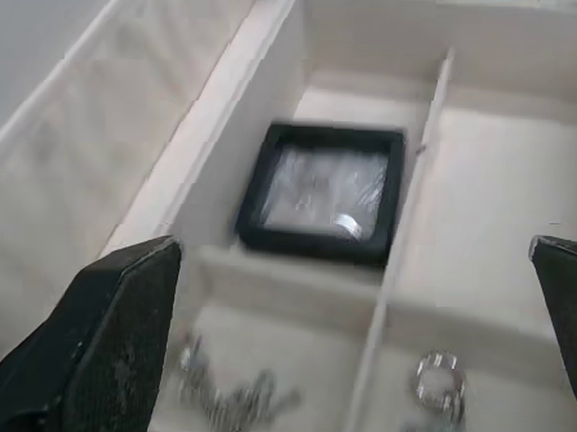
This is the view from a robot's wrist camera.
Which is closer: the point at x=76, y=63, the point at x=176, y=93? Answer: point at x=76, y=63
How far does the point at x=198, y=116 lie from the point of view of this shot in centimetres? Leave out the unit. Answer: 26.3
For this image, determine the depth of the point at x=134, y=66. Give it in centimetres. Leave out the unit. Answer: 23.1
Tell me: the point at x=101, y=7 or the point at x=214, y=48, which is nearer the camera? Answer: point at x=101, y=7
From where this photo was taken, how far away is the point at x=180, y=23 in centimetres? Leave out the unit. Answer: 25.0
